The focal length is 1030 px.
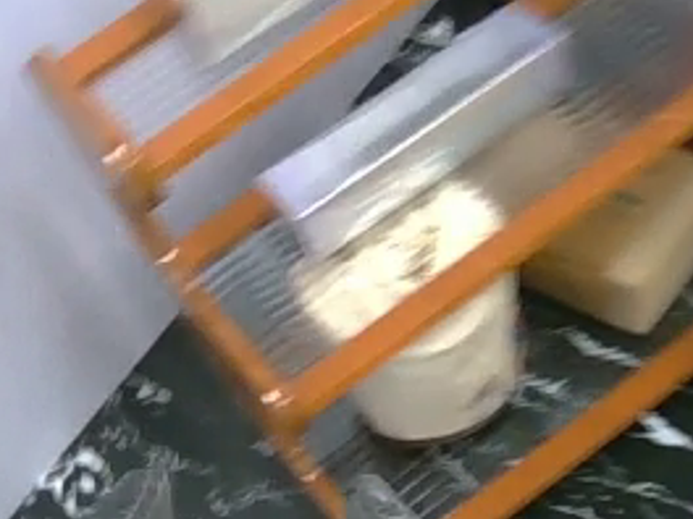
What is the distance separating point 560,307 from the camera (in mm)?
667

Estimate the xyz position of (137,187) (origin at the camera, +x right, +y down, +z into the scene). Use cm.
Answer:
(-8.3, -2.8, 40.5)

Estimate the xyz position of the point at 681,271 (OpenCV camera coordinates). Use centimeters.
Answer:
(19.6, 0.8, 62.1)

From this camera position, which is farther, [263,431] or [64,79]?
[263,431]

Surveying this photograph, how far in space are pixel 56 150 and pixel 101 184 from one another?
4.3 cm

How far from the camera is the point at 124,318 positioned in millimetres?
715

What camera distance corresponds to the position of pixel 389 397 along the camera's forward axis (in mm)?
559

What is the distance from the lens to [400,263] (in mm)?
530

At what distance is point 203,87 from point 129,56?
4.5 centimetres

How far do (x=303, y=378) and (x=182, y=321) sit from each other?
0.270 meters

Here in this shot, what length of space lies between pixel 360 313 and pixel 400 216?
0.059 m

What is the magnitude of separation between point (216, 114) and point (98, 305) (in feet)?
1.032

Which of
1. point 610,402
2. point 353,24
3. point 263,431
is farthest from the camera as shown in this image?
point 263,431

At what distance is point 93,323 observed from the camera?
0.694 metres

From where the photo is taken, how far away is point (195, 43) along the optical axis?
1.433 feet

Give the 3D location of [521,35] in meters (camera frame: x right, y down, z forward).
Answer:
(0.089, -0.114, 0.551)

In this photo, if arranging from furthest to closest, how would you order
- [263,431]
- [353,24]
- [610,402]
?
[263,431], [610,402], [353,24]

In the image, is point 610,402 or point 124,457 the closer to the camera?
point 610,402

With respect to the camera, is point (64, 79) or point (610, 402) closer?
point (64, 79)

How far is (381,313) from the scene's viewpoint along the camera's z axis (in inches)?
20.45

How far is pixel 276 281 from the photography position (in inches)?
22.18

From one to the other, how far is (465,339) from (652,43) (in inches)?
7.69

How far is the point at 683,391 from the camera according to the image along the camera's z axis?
0.611m
